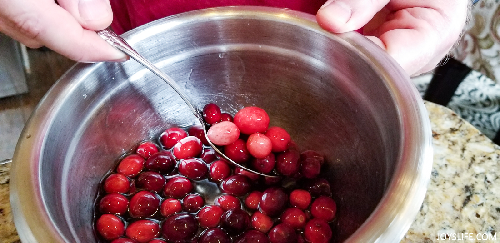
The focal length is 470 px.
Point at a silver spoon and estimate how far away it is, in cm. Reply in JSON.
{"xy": [166, 78], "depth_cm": 27.1}
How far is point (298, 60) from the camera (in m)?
0.280
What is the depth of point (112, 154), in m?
0.287
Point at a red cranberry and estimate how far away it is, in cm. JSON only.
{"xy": [252, 120], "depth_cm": 29.2}
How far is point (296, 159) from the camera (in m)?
0.285
